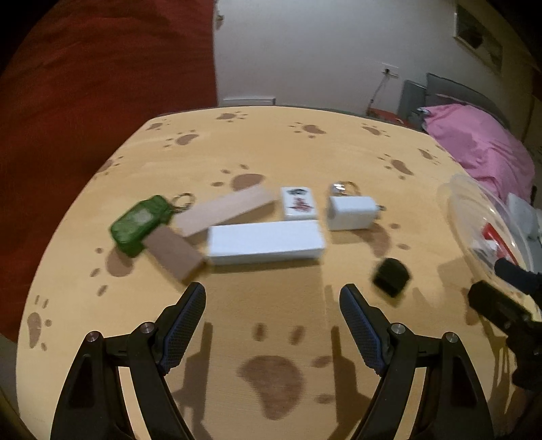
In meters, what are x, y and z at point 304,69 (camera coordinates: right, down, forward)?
(0.244, -1.199, 1.210)

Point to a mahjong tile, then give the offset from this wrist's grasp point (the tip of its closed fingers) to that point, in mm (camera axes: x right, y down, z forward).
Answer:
(299, 203), offset (25, -58, 53)

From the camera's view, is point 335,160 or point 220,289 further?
point 335,160

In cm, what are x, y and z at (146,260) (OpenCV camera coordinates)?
(-11.0, 2.6, 16.0)

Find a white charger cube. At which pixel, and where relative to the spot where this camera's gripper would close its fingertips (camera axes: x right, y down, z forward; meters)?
(352, 212), offset (0.069, -0.050, 0.038)

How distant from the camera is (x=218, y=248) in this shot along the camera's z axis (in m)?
0.155

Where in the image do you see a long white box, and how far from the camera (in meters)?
[264, 242], 0.160 meters

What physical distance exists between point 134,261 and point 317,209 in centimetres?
18.4

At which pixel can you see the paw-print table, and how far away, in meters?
[271,152], 0.276 meters

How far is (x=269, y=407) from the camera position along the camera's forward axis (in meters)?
0.095

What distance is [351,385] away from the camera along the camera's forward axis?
0.339 ft

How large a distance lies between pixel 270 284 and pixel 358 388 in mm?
102

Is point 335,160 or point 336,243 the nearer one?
point 336,243

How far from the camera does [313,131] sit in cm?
33.0

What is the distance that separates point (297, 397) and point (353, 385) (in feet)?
0.127

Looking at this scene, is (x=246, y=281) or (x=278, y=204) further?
(x=278, y=204)

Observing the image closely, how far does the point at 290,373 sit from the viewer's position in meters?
0.111

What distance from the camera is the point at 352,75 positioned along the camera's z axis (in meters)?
1.214

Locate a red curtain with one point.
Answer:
[102, 102]

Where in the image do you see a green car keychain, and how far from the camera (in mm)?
(141, 223), 163 mm

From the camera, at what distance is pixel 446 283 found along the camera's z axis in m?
0.150

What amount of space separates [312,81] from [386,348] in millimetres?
1715

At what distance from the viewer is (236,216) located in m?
0.179
